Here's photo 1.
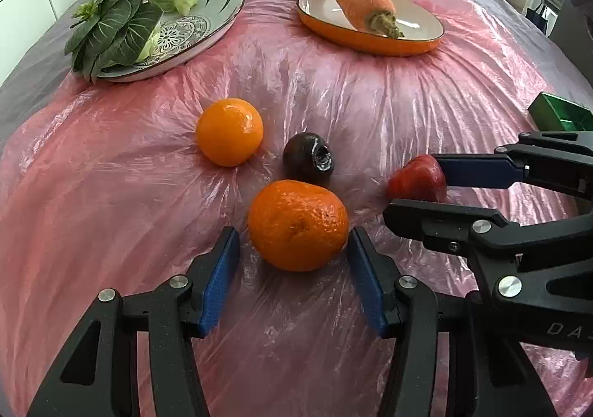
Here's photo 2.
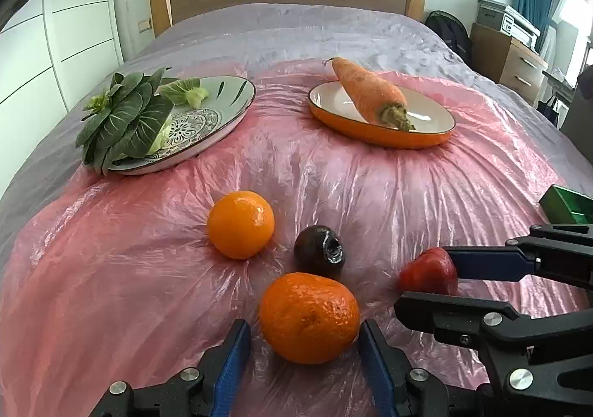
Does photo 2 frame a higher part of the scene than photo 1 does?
yes

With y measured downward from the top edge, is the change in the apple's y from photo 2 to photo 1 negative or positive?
negative

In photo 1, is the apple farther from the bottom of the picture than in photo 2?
yes

